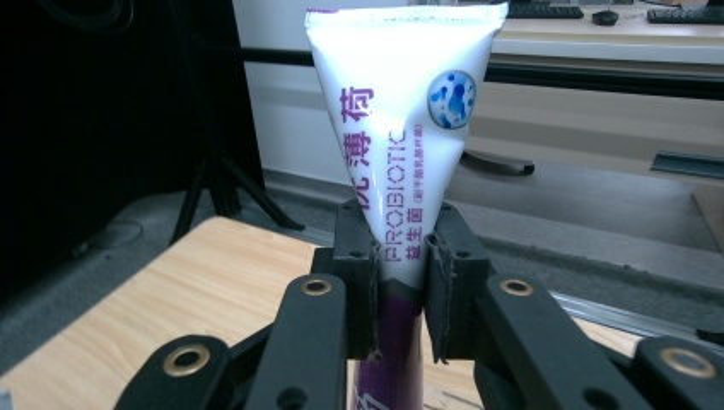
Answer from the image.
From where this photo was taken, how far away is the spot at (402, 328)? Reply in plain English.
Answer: The distance from the camera to the spot at (402, 328) comes out to 8.9 centimetres.
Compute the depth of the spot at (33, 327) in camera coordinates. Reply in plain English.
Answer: The spot at (33, 327) sits 115.5 centimetres from the camera.
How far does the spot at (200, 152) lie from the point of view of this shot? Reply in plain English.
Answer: The distance between the lens and the spot at (200, 152) is 139.3 centimetres.
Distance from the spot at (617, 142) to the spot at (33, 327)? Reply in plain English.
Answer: A straight line from the spot at (33, 327) to the spot at (617, 142) would be 191.1 centimetres long.
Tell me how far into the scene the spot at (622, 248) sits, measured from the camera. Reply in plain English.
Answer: The depth of the spot at (622, 248) is 133.6 centimetres.
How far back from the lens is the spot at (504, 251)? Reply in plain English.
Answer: Measured from the camera, the spot at (504, 251) is 135.1 centimetres away.
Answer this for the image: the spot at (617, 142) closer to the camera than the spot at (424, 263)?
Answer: No
